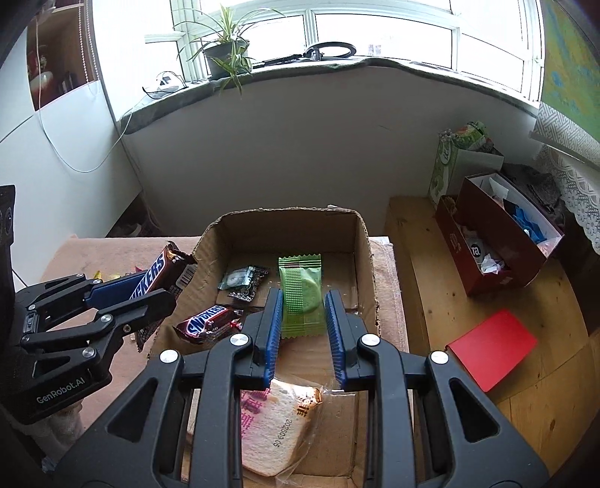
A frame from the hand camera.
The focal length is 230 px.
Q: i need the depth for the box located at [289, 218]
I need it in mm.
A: 253 millimetres
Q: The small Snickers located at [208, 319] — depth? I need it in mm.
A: 182 millimetres
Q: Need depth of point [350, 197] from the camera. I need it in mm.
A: 771 millimetres
